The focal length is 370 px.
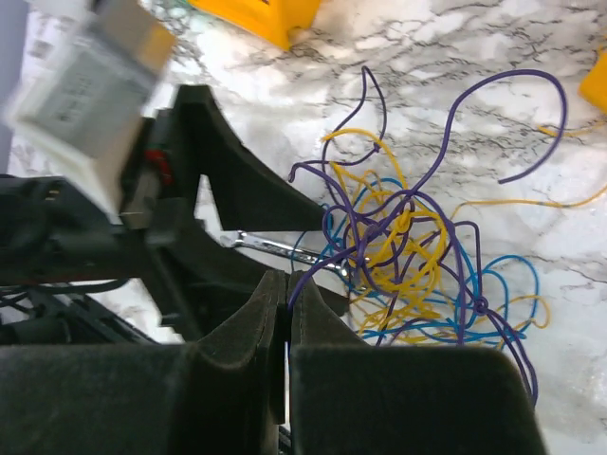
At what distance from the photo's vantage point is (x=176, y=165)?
6.77 inches

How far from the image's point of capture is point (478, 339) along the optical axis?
239 mm

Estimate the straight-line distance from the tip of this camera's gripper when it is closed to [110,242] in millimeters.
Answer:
86

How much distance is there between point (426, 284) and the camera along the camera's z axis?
0.253 meters

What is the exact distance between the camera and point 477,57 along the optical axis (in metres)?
0.239

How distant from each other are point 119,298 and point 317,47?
341 millimetres

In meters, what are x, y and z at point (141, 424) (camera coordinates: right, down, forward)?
(-0.013, 0.016, 0.030)

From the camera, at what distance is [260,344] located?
0.076 metres

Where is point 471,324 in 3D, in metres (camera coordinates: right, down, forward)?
(0.107, 0.062, 0.240)

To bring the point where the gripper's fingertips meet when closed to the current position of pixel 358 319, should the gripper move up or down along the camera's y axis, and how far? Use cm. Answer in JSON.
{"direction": "down", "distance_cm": 4.8}

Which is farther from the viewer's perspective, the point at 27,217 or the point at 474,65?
the point at 474,65

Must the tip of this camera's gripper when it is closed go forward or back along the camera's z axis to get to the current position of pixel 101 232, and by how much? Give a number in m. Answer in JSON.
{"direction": "forward", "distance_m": 0.019}

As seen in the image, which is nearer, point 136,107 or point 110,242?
point 136,107

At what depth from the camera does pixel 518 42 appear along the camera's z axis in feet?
0.747

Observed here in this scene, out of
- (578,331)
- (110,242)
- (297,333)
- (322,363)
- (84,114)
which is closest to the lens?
(322,363)

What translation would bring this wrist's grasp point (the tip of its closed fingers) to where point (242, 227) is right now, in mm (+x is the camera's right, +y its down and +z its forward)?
(-37, -21, 105)

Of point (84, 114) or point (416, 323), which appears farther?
point (416, 323)

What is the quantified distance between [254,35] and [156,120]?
0.193 m

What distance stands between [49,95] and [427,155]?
0.217 meters

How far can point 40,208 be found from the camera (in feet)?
0.558

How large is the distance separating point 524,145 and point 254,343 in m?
0.222

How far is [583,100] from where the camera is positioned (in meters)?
0.212

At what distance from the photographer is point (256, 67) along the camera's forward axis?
326 mm

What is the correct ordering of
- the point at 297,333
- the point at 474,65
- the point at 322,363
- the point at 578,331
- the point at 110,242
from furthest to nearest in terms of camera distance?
the point at 474,65, the point at 578,331, the point at 110,242, the point at 297,333, the point at 322,363

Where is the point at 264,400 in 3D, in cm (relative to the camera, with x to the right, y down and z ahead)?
(-0.7, 2.7, 5.9)

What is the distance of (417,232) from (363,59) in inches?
5.35

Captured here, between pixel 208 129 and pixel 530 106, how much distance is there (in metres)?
0.192
